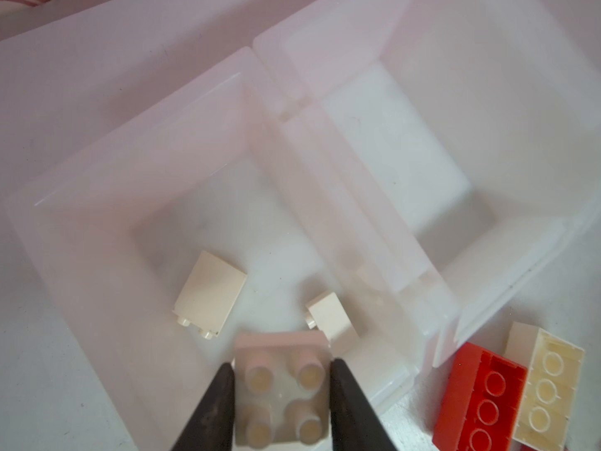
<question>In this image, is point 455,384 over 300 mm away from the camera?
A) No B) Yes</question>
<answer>A)</answer>
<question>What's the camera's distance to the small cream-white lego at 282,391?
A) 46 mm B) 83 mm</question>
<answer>B)</answer>
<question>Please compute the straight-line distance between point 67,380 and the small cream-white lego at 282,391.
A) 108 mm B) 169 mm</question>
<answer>B)</answer>
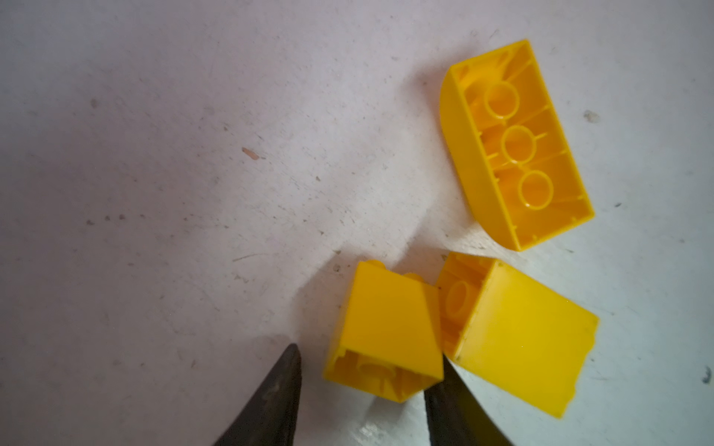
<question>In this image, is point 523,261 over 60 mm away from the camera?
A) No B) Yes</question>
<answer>B)</answer>
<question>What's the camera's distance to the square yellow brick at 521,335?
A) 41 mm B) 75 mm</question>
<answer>B)</answer>
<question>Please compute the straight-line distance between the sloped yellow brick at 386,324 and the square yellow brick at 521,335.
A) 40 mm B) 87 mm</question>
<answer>A)</answer>
